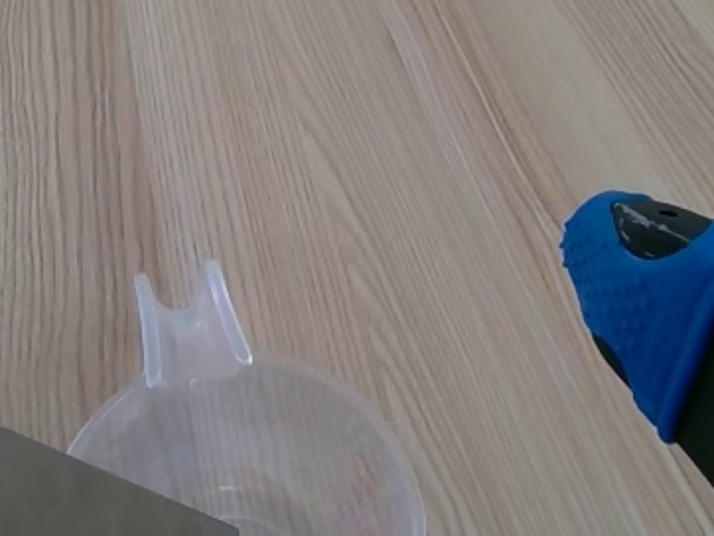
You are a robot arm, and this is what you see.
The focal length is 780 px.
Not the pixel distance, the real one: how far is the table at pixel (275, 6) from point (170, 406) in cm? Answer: 23.5
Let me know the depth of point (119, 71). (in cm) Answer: 38.3
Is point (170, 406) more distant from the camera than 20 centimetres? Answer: Yes
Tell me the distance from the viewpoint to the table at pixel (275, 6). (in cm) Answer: 42.2
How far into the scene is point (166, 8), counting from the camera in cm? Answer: 41.0
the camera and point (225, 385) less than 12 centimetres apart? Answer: No
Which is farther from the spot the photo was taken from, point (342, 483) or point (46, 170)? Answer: point (46, 170)
